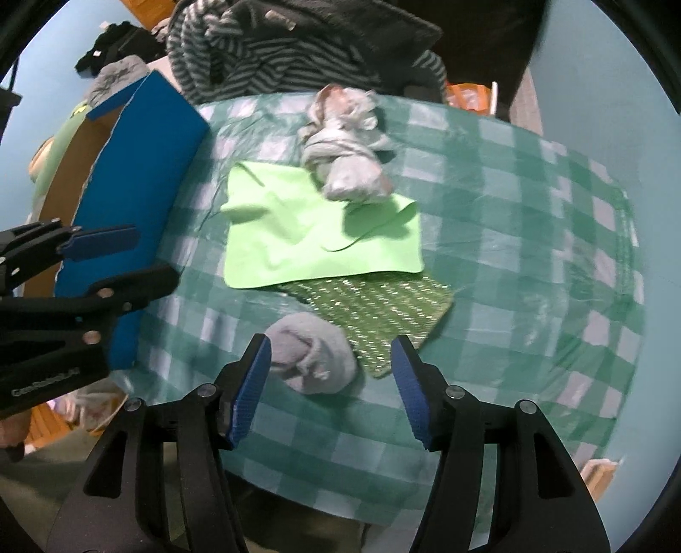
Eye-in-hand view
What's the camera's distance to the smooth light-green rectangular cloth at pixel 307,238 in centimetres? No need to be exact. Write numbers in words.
Twenty centimetres

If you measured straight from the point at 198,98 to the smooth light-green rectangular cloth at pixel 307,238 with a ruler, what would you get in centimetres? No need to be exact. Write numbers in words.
Forty-eight centimetres

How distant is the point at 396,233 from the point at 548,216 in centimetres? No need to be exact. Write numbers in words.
Fourteen centimetres

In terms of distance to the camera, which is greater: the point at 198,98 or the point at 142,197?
The point at 198,98

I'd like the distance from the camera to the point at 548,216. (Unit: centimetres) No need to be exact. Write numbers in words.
Sixteen centimetres

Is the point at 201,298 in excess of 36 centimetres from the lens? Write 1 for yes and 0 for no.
0

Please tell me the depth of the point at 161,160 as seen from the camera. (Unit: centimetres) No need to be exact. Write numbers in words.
Twenty-one centimetres

